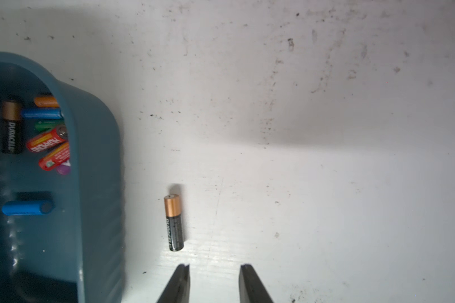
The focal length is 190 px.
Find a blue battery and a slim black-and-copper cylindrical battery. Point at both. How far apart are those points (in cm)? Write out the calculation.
Blue battery: at (33, 207), depth ≈ 18.7 cm
Slim black-and-copper cylindrical battery: at (172, 202), depth ≈ 16.7 cm
Difference in the image plane ≈ 14.1 cm
Depth difference = 18.7 - 16.7 = 2.0 cm
Distance = sqrt(difference in the image plane^2 + depth difference^2) = sqrt(14.1^2 + 2.0^2) = 14.2 cm
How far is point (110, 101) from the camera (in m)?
0.17
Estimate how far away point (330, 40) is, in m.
0.14
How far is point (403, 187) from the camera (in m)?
0.15
